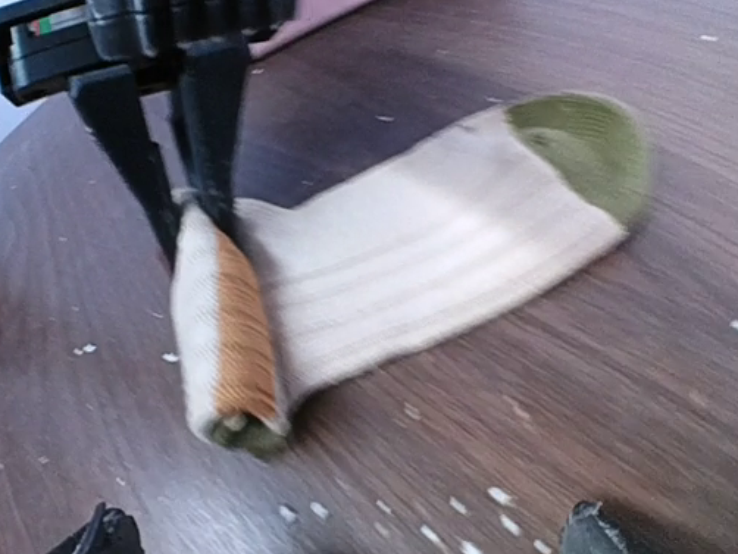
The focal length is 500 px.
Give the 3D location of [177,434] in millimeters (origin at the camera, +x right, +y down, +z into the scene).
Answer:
(-62, 51, 147)

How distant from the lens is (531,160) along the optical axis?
6.22 inches

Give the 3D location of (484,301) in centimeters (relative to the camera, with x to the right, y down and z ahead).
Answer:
(3.3, 0.7, 13.9)

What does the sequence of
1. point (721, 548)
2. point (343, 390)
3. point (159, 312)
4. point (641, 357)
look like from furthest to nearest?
point (159, 312) > point (343, 390) > point (641, 357) > point (721, 548)

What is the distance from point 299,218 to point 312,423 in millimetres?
80

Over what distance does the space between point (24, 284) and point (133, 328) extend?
123mm

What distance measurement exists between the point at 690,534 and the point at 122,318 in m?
0.209

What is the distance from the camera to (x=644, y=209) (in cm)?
13.9

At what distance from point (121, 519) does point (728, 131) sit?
0.216 metres

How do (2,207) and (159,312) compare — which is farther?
(2,207)

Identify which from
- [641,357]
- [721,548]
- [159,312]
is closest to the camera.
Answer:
[721,548]

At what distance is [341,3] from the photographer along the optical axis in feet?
0.944

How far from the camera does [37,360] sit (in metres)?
0.197

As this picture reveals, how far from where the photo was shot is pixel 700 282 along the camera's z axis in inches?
4.67

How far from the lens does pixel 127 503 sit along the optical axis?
137mm

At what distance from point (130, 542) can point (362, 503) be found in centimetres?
5.7

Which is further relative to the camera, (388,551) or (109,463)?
(109,463)

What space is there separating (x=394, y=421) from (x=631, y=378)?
2.46 inches

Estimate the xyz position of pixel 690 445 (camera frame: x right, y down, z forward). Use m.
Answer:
(0.076, 0.040, 0.097)

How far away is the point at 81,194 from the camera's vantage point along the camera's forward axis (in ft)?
0.923

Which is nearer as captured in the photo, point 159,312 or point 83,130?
point 159,312

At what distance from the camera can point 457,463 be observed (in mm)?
116

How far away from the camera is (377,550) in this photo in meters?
0.108
